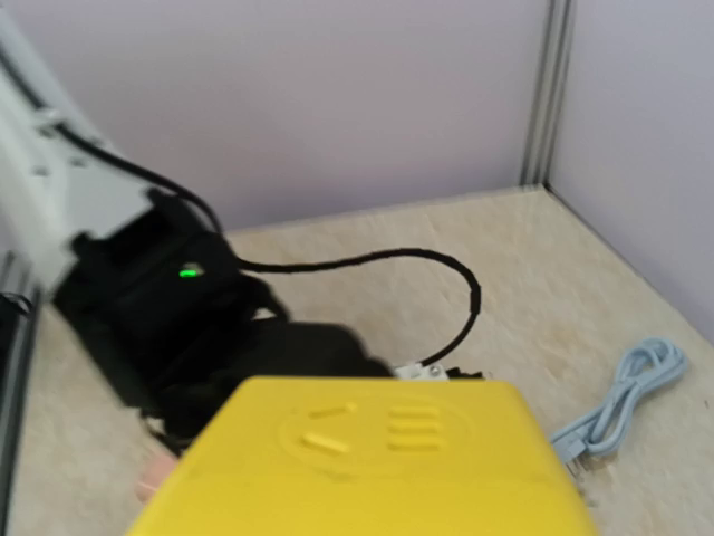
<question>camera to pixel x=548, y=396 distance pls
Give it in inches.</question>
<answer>approximately 20.1 inches</answer>
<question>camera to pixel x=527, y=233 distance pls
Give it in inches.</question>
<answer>approximately 29.0 inches</answer>
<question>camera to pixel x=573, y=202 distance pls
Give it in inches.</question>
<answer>approximately 31.7 inches</answer>
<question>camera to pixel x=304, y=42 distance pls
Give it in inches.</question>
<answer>approximately 26.1 inches</answer>
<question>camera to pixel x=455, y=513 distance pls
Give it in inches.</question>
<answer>approximately 2.7 inches</answer>
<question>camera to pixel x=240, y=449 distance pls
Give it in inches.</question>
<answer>approximately 3.3 inches</answer>
